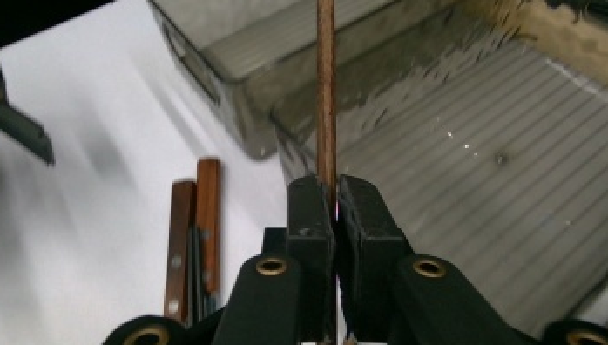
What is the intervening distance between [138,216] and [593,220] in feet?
0.94

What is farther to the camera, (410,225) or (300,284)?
(410,225)

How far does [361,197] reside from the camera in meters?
0.09

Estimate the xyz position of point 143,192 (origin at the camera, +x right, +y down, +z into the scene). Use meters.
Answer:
(-0.115, 0.014, 0.268)

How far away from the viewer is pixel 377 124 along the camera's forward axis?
282 millimetres

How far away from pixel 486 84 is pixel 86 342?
328 millimetres

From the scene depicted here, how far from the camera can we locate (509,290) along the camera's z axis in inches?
8.29

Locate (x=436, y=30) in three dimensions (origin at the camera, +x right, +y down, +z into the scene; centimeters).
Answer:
(8.5, -9.2, 24.9)

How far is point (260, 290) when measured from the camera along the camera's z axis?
0.06 metres

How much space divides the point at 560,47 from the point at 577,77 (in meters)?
0.03

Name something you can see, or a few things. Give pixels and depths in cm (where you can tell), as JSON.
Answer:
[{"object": "bins", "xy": [530, 143], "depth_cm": 26.5}, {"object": "chopstick", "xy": [326, 74]}]

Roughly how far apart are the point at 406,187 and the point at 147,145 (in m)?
0.20

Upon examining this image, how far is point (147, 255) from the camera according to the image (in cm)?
24.0

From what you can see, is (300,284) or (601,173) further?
(601,173)

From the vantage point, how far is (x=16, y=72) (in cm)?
36.1

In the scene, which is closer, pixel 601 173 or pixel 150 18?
pixel 601 173

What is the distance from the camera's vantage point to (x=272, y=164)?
0.895 feet

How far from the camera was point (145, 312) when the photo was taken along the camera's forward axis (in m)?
0.22
